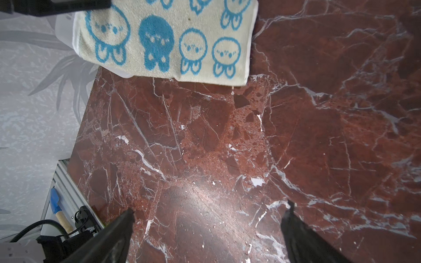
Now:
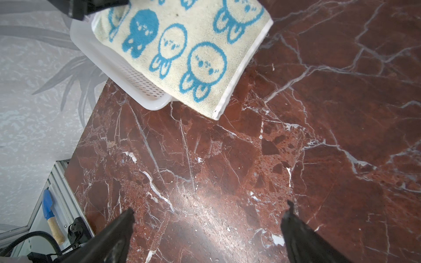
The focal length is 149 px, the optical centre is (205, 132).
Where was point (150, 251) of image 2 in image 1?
[149, 221]
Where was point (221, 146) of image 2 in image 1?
[200, 110]
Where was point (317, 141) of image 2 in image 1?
[280, 84]
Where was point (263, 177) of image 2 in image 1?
[238, 128]
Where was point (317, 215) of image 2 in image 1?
[287, 150]
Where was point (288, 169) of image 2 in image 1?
[258, 115]
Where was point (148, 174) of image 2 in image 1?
[140, 151]
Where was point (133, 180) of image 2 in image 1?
[127, 160]
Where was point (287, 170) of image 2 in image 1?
[258, 117]
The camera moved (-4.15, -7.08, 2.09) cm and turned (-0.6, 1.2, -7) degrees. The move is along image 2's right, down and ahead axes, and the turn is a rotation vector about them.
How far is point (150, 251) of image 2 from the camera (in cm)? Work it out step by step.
Match in image 1: (149, 221)
Lens distortion: small, but non-square pixels can throw off triangulation
Depth by eye ≈ 32.1 cm
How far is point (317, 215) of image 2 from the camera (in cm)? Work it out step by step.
Match in image 1: (287, 150)
Lens distortion: small, but non-square pixels can throw off triangulation
Depth by eye ≈ 20.9 cm
